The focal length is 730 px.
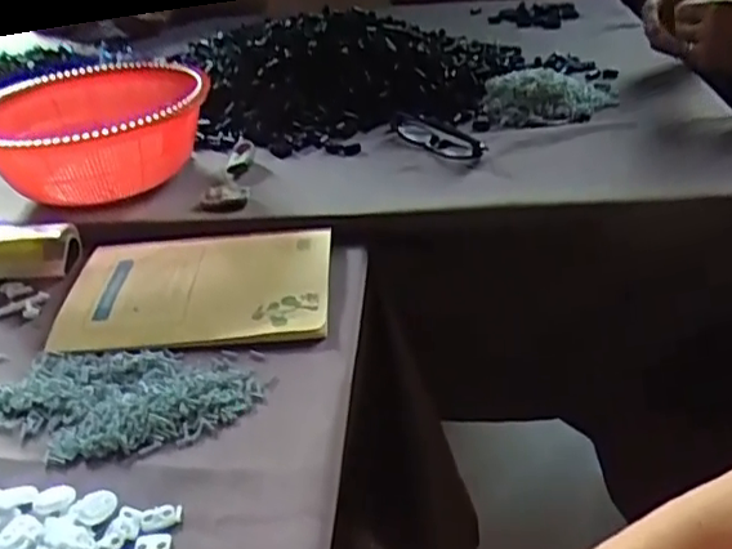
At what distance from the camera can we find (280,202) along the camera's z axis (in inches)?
26.95

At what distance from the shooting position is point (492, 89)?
0.853 metres

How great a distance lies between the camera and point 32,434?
0.467 meters

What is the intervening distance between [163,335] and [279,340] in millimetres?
91

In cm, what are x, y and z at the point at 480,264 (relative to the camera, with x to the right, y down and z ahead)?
(10.5, -0.9, 67.7)

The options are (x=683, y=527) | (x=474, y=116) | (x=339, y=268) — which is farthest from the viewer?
(x=474, y=116)

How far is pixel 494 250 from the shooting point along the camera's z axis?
26.19 inches

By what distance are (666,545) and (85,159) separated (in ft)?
1.807

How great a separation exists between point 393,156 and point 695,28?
13.58 inches

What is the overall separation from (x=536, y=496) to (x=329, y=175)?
1.887 ft

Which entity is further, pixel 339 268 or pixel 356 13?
pixel 356 13

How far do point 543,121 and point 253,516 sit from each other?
0.568m

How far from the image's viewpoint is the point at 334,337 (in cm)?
52.8

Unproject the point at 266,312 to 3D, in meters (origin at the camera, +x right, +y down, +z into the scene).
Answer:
(-0.075, 0.029, 0.548)

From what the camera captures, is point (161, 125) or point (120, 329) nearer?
point (120, 329)

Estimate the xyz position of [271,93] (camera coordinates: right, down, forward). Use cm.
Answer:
(-11.1, -21.1, 85.4)

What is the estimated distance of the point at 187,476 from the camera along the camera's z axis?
0.425 m

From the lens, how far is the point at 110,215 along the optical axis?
687 mm

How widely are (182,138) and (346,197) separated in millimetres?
168

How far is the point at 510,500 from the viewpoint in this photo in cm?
103.3

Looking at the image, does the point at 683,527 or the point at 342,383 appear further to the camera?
the point at 342,383

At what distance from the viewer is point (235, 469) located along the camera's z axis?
0.430m

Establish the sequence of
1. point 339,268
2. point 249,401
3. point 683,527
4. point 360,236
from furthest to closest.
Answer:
point 360,236, point 339,268, point 249,401, point 683,527
